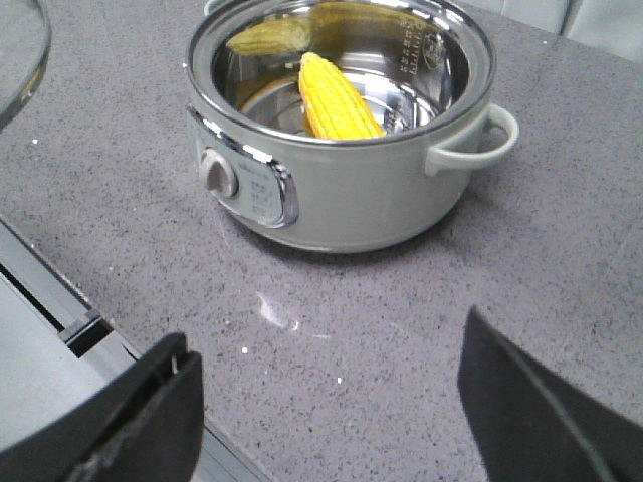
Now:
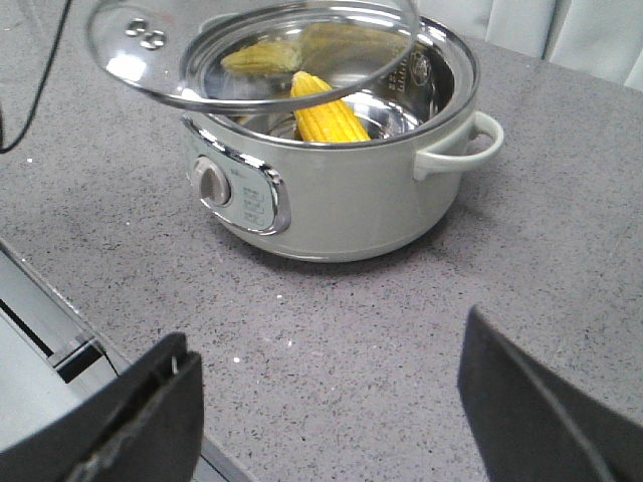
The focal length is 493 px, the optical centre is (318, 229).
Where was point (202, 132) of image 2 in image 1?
[209, 123]
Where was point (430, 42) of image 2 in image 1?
[446, 26]
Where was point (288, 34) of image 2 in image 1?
[297, 12]
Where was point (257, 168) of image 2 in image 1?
[265, 163]
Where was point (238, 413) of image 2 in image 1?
[247, 403]
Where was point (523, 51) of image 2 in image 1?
[541, 26]
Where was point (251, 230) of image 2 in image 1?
[259, 222]
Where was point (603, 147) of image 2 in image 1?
[619, 131]
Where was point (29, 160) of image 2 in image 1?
[34, 141]
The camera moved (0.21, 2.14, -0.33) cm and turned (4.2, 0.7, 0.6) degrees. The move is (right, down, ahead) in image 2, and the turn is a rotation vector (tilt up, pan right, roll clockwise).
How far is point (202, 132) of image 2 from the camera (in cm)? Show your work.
Same point in image 1: (209, 123)
Lens distortion: small
With the camera's turn undone = (209, 123) rotated by (-4.2, -0.7, -0.6) degrees = (203, 161)
Shift in y = 161 − 132 = 29 px
Pixels from centre = 161 − 229 = -68 px
Depth = (focal length × move down − pixels from centre × move ahead) / shift = (493 × 2.14 − (-68) × (-0.33)) / 29 = (1055.02 − 22.44) / 29 = 1032.58 / 29 = 35.6 cm
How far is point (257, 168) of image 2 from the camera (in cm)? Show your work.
Same point in image 1: (265, 163)
Lens distortion: small
With the camera's turn undone = (265, 163) rotated by (-4.2, -0.7, -0.6) degrees = (259, 200)
Shift in y = 200 − 168 = 32 px
Pixels from centre = 200 − 229 = -29 px
Depth = (focal length × move down − pixels from centre × move ahead) / shift = (493 × 2.14 − (-29) × (-0.33)) / 32 = (1055.02 − 9.57) / 32 = 1045.45 / 32 = 32.7 cm
